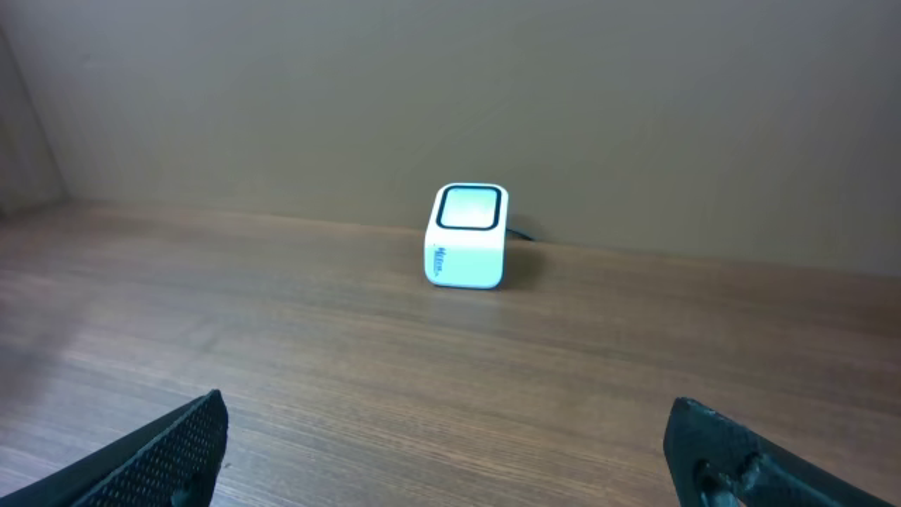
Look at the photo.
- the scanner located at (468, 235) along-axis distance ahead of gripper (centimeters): 40.2
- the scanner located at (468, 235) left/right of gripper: right
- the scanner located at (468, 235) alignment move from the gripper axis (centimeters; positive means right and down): (2.2, 12.5)
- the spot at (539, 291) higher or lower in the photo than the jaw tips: higher
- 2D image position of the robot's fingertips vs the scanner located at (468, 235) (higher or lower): lower
